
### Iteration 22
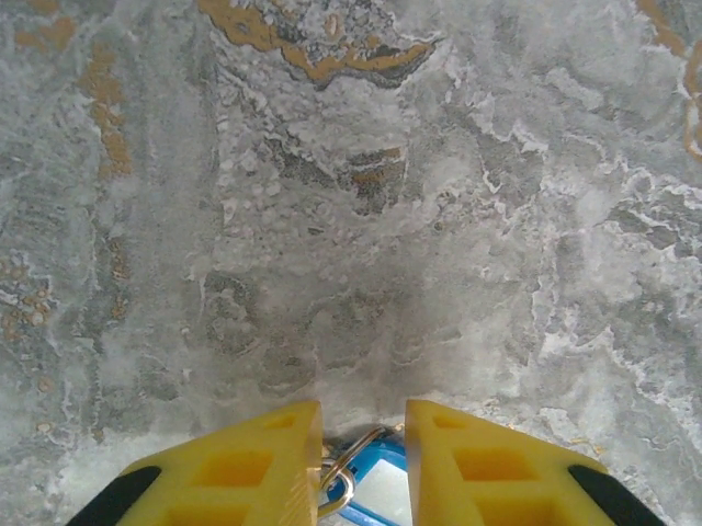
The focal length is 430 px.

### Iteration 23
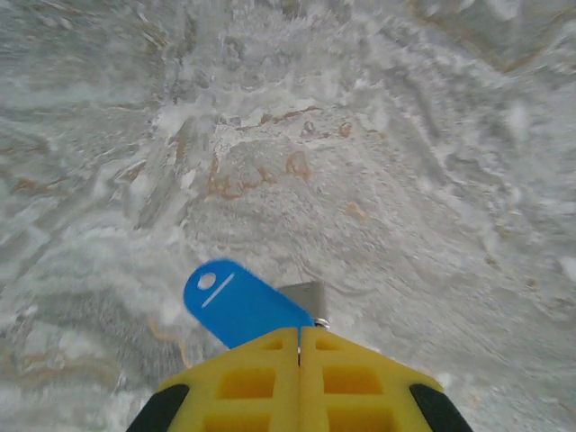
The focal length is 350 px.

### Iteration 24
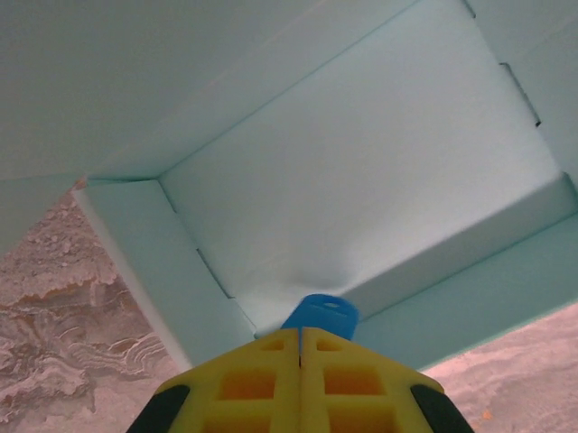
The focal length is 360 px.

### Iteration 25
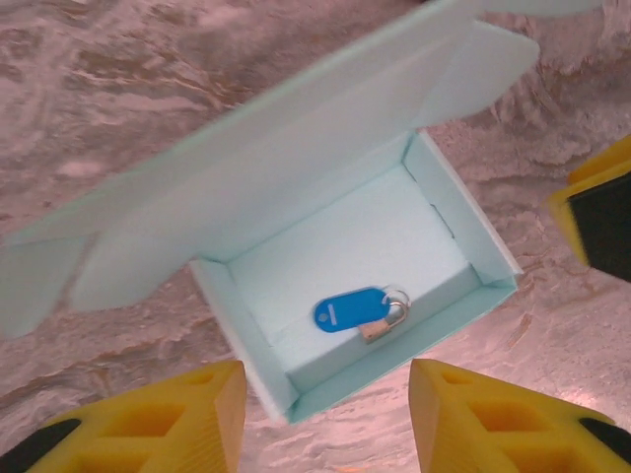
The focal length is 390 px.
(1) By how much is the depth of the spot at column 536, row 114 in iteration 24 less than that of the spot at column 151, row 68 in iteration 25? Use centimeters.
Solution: 16.3 cm
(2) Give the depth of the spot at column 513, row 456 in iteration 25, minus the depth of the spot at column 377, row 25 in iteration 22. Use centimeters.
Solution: -2.4 cm
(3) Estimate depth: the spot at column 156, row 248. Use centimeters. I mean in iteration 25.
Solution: 16.2 cm
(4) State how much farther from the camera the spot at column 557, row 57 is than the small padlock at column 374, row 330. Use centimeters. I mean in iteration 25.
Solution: 3.6 cm
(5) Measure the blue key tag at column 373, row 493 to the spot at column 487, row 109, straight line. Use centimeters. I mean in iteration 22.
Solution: 9.0 cm
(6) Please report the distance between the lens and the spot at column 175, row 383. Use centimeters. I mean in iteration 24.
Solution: 6.4 cm
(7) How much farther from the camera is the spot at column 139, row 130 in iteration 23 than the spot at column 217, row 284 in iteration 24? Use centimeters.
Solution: 3.2 cm
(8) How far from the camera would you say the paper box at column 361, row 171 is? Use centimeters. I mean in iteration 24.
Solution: 14.2 cm
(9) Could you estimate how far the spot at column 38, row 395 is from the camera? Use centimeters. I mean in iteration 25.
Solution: 25.2 cm
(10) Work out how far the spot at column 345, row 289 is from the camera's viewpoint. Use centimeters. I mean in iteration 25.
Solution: 25.2 cm
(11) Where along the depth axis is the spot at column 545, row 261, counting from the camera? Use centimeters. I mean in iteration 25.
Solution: 25.0 cm
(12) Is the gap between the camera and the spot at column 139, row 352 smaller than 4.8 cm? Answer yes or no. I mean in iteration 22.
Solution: no
